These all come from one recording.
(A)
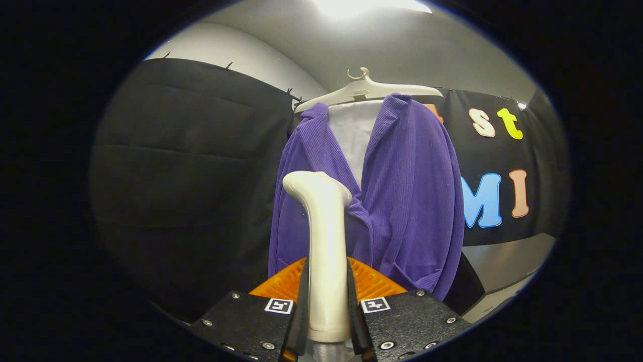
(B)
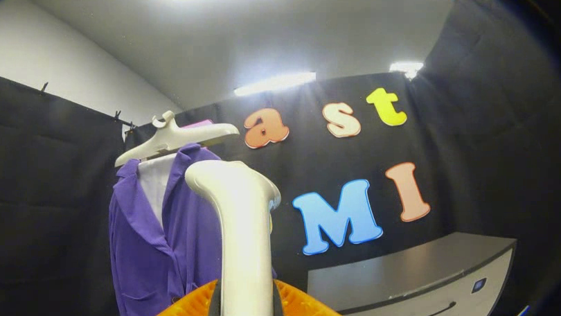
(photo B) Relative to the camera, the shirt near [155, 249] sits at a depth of 375 millimetres.
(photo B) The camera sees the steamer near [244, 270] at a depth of 107 millimetres.
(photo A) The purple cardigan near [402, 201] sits 216 millimetres from the camera.
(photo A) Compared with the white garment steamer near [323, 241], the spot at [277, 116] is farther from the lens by 876 millimetres.
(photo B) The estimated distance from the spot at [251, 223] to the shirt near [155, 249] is 375 millimetres.
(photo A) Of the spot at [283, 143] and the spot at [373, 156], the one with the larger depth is the spot at [283, 143].
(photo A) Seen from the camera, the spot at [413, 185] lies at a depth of 217 millimetres.
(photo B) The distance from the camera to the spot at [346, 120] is 1101 millimetres.
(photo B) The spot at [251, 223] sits 133 millimetres from the camera.
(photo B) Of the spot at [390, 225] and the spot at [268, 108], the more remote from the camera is the spot at [268, 108].
